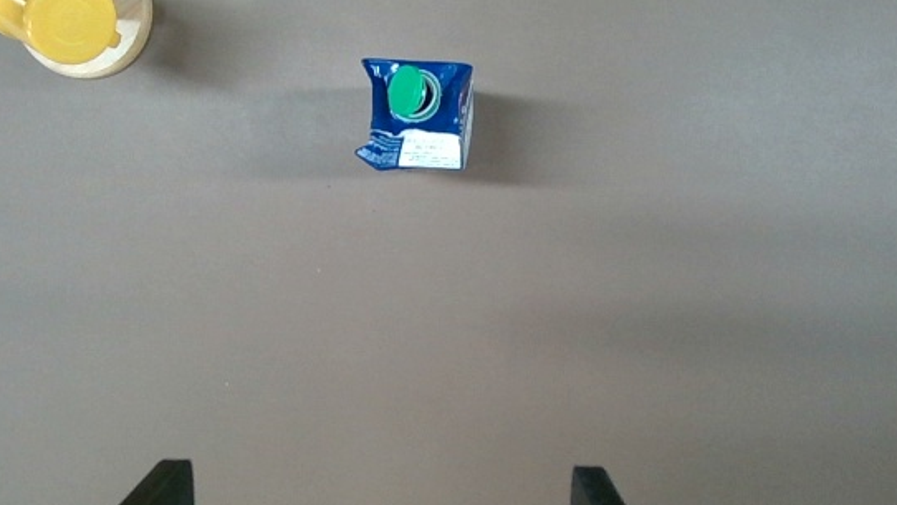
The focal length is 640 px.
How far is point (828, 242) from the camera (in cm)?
59.1
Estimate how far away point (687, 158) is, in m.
0.59
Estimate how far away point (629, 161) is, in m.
0.59
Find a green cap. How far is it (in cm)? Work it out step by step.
Pixel: (406, 85)
Endpoints: (407, 65), (407, 116)
Size in pixels = 116 - 65 = 51 px
Real size ~ 3.1 cm
Depth = focal length * real size / size in pixels = 640 * 3.1 / 51 = 38.9 cm
